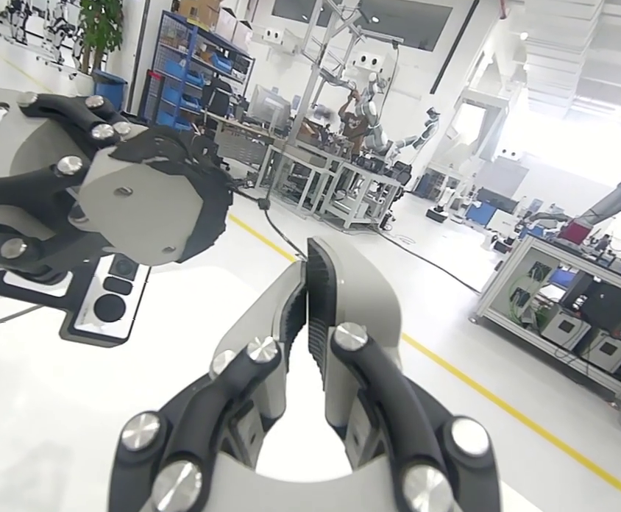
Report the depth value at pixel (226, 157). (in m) Roughly 4.58 m.
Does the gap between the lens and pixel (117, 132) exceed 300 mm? No.
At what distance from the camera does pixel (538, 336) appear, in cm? Roughly 286 cm.
